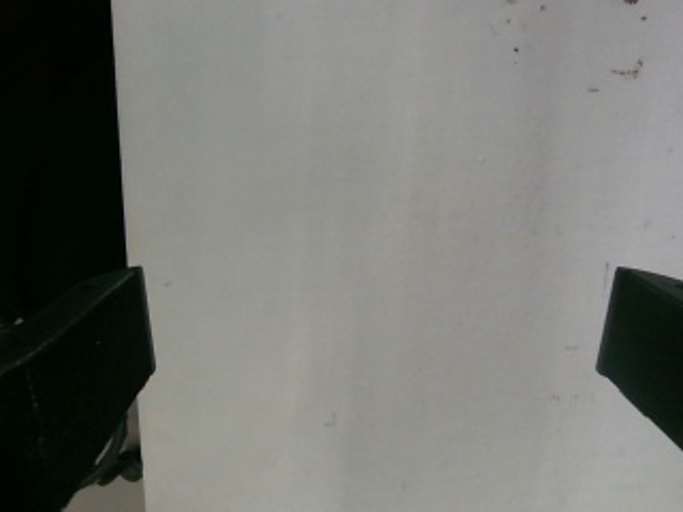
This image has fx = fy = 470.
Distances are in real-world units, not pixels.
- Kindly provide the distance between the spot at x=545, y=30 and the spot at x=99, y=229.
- Approximately 28.4 cm.
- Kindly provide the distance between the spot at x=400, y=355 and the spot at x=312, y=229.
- Approximately 7.7 cm.
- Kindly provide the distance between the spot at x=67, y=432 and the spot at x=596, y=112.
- Approximately 24.1 cm.
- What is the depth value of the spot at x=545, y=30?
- Approximately 21.4 cm.
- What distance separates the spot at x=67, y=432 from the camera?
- Approximately 6.5 cm.
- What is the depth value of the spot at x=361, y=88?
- Approximately 21.6 cm.
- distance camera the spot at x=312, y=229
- Approximately 22.4 cm.
